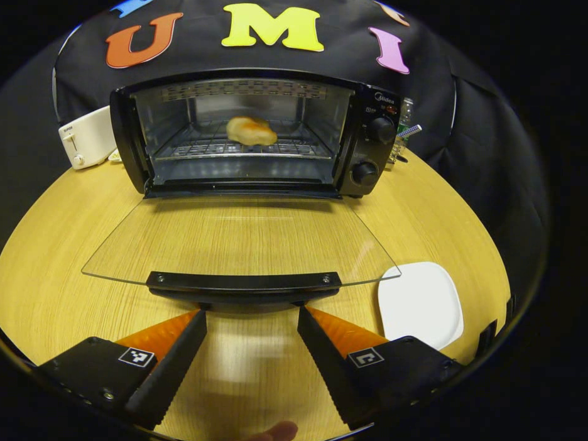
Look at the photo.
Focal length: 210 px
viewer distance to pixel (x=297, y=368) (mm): 118
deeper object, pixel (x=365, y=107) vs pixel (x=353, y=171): pixel (x=353, y=171)
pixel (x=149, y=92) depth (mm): 129
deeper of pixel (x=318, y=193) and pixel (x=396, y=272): pixel (x=318, y=193)
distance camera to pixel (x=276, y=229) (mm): 224
